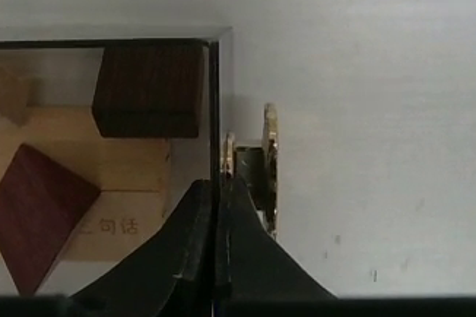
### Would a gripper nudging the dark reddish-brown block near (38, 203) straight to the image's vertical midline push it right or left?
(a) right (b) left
a

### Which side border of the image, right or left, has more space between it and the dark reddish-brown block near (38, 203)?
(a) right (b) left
a

